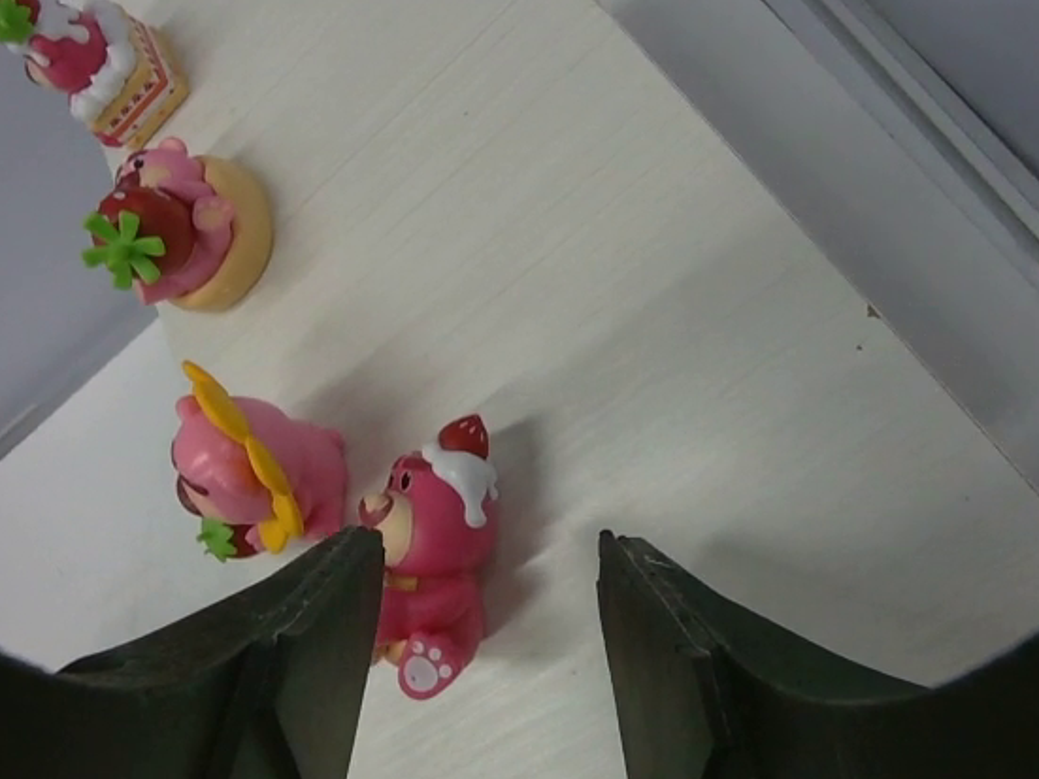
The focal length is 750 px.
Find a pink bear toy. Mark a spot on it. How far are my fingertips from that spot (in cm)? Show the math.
Where the fingertips would meet: pixel (471, 427), depth: about 14.9 cm
Pink bear toy: pixel (434, 513), depth: about 17.0 cm
Forward = object depth - fingertip depth = 17.0 - 14.9 = 2.1 cm
Right of the fingertips: about -0.9 cm
Down from the fingertips: about 2.3 cm
Straight-line distance = sqrt(forward^2 + right^2 + down^2) = sqrt(2.1^2 + (-0.9)^2 + 2.3^2) = 3.2 cm
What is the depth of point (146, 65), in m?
0.27
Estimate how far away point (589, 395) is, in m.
0.19
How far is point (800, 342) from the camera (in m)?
0.17
